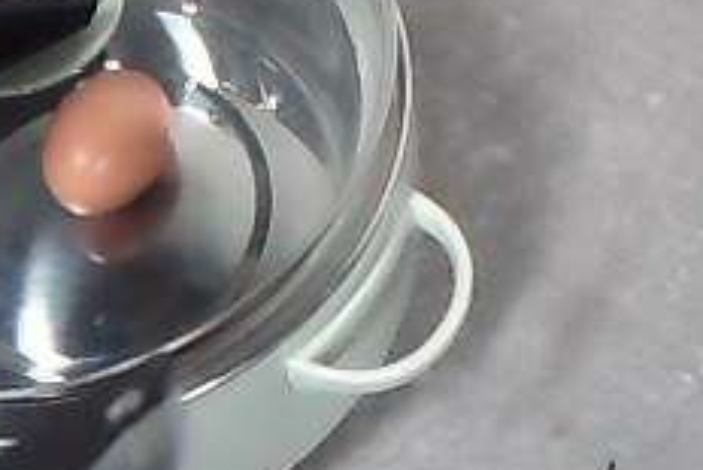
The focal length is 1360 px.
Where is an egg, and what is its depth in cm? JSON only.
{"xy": [107, 141], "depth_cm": 48.5}
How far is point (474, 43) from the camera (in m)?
0.616
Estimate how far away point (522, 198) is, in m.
0.579
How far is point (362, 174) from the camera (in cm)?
43.6
